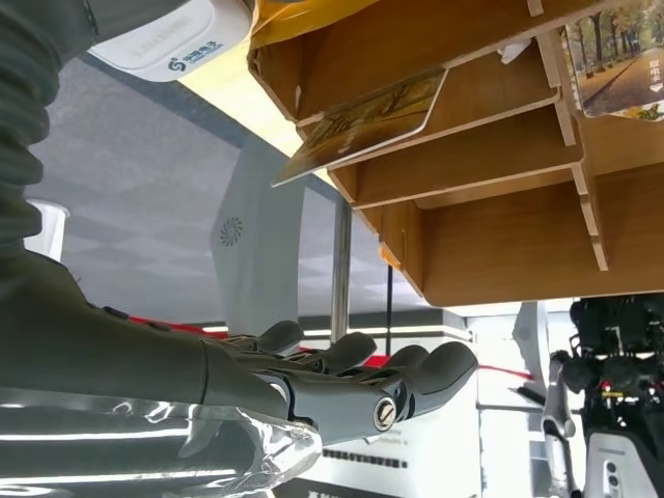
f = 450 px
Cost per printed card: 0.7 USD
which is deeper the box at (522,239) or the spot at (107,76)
Probably the spot at (107,76).
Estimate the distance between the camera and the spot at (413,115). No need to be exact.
The camera is 0.13m from the spot at (413,115).
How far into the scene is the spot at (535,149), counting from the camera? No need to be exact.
About 0.17m from the camera.
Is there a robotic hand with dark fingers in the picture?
Yes, there is.
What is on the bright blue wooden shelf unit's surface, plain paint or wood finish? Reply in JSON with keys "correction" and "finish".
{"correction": "The shelf unit is brown, not bright blue", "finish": "wood finish"}
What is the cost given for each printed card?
Each printed card costs 0.7 USD.
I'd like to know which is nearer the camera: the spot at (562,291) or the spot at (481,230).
The spot at (562,291) is nearer the lens.
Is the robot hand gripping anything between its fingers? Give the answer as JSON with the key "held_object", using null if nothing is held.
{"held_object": null}
